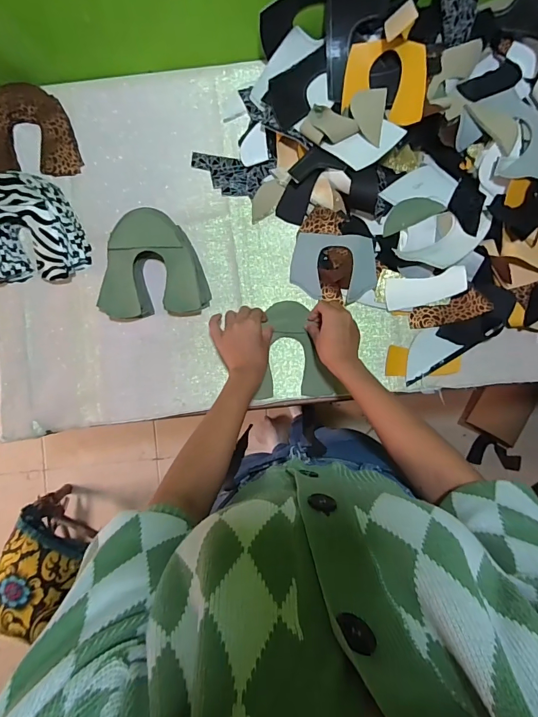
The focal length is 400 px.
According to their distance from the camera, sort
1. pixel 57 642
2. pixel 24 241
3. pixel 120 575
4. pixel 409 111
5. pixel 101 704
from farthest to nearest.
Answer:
1. pixel 24 241
2. pixel 409 111
3. pixel 120 575
4. pixel 57 642
5. pixel 101 704

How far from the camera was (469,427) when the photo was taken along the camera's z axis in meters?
1.370

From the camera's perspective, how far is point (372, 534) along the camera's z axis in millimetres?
273

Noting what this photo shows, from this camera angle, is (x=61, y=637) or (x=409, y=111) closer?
(x=61, y=637)

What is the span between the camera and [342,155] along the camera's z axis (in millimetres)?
616

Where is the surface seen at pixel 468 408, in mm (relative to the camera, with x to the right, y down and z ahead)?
(691, 172, 1364)

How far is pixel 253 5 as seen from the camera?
584 millimetres

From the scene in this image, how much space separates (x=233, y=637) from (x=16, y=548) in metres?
1.105

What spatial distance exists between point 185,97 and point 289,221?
0.283 metres

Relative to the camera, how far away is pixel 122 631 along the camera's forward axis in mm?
234

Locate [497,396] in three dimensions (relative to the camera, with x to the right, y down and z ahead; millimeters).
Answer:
(758, 124, 1311)

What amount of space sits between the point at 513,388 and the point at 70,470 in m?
1.556

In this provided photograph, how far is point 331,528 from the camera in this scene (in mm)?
280

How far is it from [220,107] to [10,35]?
323 millimetres

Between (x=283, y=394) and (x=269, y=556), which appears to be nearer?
(x=269, y=556)

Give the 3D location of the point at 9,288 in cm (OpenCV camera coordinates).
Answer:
(-44.1, -11.9, 67.3)

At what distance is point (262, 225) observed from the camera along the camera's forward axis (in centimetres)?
68.0

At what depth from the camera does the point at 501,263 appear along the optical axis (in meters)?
0.603

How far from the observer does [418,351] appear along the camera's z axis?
662mm

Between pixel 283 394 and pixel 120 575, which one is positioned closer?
pixel 120 575

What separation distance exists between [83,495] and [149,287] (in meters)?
1.048

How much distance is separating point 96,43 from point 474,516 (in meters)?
0.837

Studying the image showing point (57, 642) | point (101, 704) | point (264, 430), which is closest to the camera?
point (101, 704)
